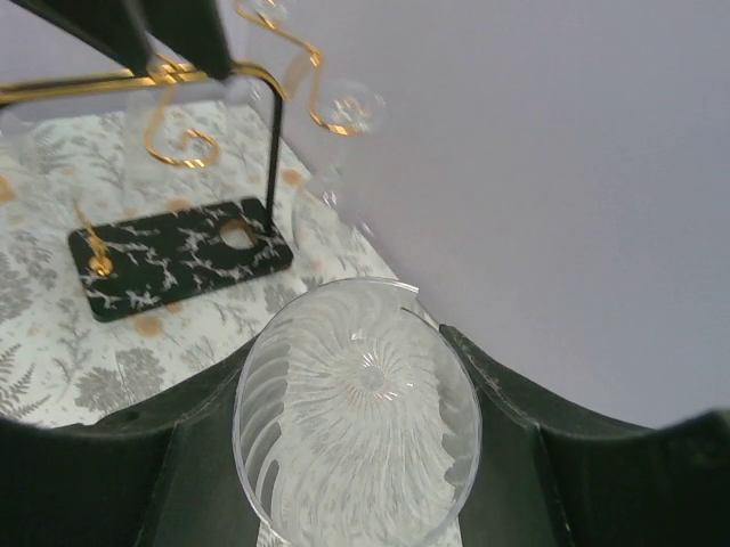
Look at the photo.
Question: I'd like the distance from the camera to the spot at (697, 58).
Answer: 0.37 metres

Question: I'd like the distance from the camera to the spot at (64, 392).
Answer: 0.47 metres

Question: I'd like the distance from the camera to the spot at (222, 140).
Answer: 0.79 metres

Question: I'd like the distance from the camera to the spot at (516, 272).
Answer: 0.57 metres

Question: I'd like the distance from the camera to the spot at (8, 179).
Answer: 0.61 metres

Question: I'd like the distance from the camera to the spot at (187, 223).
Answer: 0.63 metres

